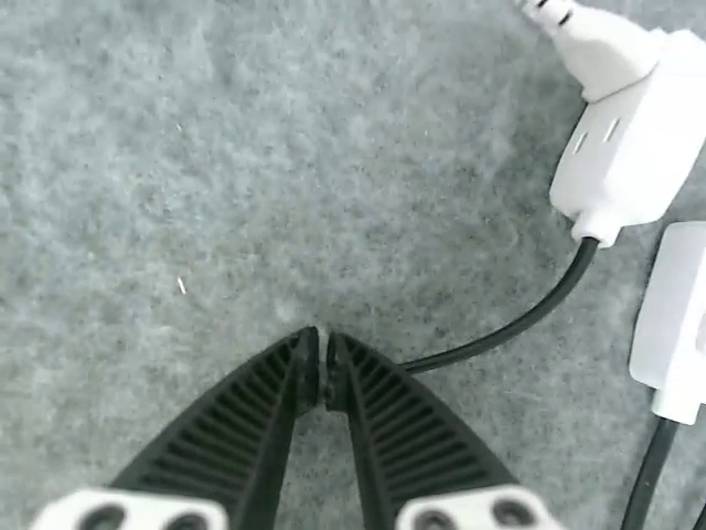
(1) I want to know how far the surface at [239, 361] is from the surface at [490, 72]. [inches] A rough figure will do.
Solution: Best guess: 4 inches.
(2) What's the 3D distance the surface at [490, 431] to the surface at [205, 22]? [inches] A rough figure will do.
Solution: Around 5 inches.
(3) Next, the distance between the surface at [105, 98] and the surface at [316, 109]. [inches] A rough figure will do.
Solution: Estimated: 2 inches.
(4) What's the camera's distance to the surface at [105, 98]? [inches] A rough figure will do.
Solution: It's 5 inches away.
